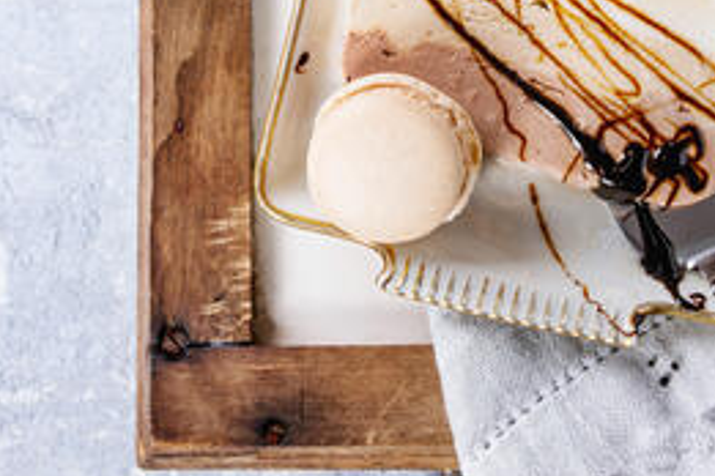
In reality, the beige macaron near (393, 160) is 1.7 inches wide.
